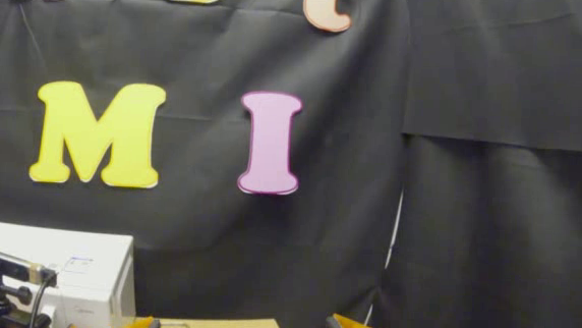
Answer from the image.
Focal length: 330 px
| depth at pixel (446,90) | 909mm |
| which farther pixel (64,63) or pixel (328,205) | pixel (328,205) |
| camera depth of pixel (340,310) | 1016mm |
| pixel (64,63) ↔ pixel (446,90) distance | 1103mm |
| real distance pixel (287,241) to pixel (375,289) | 423mm |
